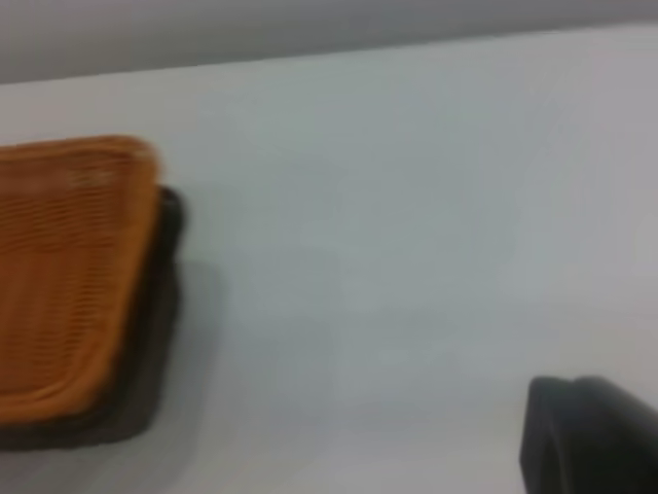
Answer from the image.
Prompt: How much larger is the depth of the point at [656, 378] than that of the point at [542, 413] (cm)?
Response: 21.2

Prompt: How much larger is the depth of the point at [516, 415] than that of the point at [611, 423] (cm)?
Response: 22.2

Prompt: What distance separates the point at [636, 443] from the camera (cm)?
Response: 9.6

Prompt: Tell me how far into the scene the point at [617, 432] sits, measured from the camera. In cm, please.
Response: 9.9

